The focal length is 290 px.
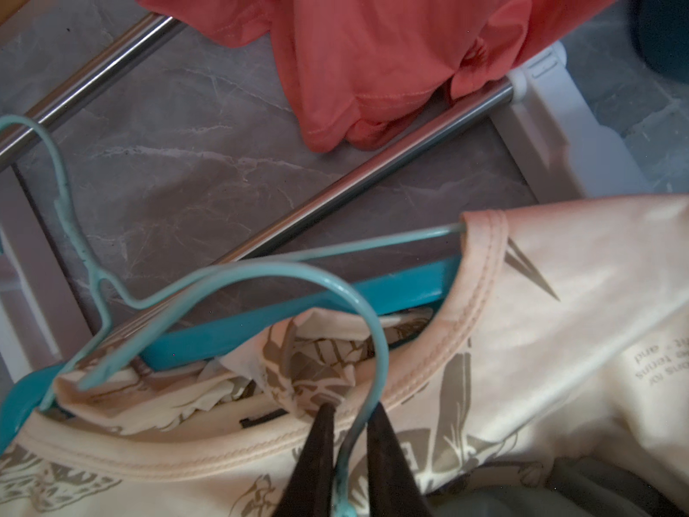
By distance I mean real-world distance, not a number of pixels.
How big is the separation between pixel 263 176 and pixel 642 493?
0.277 metres

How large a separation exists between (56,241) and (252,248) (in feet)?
0.655

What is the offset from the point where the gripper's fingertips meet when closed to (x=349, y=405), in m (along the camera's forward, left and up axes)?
(0.016, 0.001, -0.004)

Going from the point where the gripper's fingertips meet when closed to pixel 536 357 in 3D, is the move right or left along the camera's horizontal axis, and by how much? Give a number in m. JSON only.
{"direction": "right", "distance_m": 0.063}

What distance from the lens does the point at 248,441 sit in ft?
0.425

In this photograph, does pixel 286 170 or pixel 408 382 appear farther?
pixel 286 170

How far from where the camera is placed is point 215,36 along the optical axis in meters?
0.203

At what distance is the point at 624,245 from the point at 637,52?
0.609 ft

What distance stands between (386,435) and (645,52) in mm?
266

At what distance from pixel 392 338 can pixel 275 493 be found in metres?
0.079

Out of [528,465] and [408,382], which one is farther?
[528,465]

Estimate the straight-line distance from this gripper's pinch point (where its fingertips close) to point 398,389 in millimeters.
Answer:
24

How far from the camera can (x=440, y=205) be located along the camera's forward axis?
8.14 inches

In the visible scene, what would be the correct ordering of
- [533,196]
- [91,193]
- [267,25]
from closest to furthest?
[533,196] → [267,25] → [91,193]

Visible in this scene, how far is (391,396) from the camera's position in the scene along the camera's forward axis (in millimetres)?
112

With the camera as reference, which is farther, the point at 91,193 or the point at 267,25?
the point at 91,193

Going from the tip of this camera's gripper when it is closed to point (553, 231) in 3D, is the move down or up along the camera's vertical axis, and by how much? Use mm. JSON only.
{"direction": "up", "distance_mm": 57}

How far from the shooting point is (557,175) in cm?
16.2

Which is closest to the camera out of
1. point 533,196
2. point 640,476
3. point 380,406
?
point 380,406

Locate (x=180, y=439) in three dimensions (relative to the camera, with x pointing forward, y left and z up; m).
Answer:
(0.130, 0.072, -0.074)

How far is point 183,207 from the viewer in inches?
9.36

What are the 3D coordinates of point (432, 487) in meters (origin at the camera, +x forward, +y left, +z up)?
(0.106, -0.033, -0.079)

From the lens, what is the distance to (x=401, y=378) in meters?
0.112

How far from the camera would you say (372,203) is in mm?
214

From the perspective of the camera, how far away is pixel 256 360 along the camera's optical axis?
0.109m

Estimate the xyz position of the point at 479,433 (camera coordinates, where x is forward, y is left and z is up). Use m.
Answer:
(0.102, -0.048, -0.058)

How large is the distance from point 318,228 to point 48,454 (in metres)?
0.172
